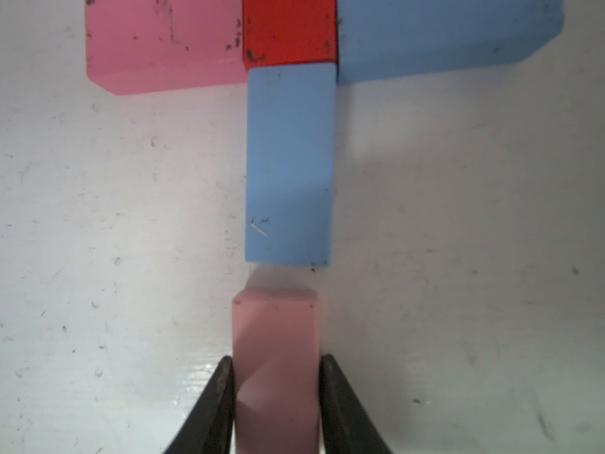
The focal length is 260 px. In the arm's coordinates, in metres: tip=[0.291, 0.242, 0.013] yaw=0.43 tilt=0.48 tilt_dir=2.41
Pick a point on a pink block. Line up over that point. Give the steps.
Pink block: at (275, 335)
Where the gripper would land: (279, 369)
Offset right in the image ≈ 0.001 m
Offset up in the image ≈ 0.017 m
Image right, in the arm's axes = (cos(yaw), sin(yaw)) = (cos(0.43), sin(0.43)) = (0.909, 0.417)
Image up, in the arm's axes = (-sin(yaw), cos(yaw)) = (-0.417, 0.909)
Move = offset right × image right + offset up × image up = 0.001 × (0.909, 0.417) + 0.017 × (-0.417, 0.909) = (-0.006, 0.016) m
Target = tip + move = (0.291, 0.242) + (-0.006, 0.016) = (0.285, 0.258) m
Distance to move = √((-0.006)² + 0.016²) = 0.017 m
Lined up before moving (within 0.02 m)? 0.017 < 0.02, so yes
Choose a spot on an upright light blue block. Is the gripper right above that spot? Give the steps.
Upright light blue block: at (289, 164)
Where the gripper would land: (279, 369)
Offset right in the image ≈ 0.005 m
Offset up in the image ≈ 0.069 m
Image right, in the arm's axes = (cos(yaw), sin(yaw)) = (cos(0.43), sin(0.43)) = (0.909, 0.417)
Image up, in the arm's axes = (-sin(yaw), cos(yaw)) = (-0.417, 0.909)
Move = offset right × image right + offset up × image up = 0.005 × (0.909, 0.417) + 0.069 × (-0.417, 0.909) = (-0.024, 0.065) m
Target = tip + move = (0.291, 0.242) + (-0.024, 0.065) = (0.267, 0.307) m
Distance to move = √((-0.024)² + 0.065²) = 0.069 m
Lined up (within 0.02 m)? 0.069 ≥ 0.02, so no
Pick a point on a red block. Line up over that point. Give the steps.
Red block: at (289, 32)
Where the gripper would land: (279, 369)
Offset right in the image ≈ 0.004 m
Offset up in the image ≈ 0.108 m
Image right, in the arm's axes = (cos(yaw), sin(yaw)) = (cos(0.43), sin(0.43)) = (0.909, 0.417)
Image up, in the arm's axes = (-sin(yaw), cos(yaw)) = (-0.417, 0.909)
Move = offset right × image right + offset up × image up = 0.004 × (0.909, 0.417) + 0.108 × (-0.417, 0.909) = (-0.041, 0.100) m
Target = tip + move = (0.291, 0.242) + (-0.041, 0.100) = (0.250, 0.342) m
Distance to move = √((-0.041)² + 0.100²) = 0.108 m
Lined up before moving (within 0.02 m)? 0.108 ≥ 0.02, so no
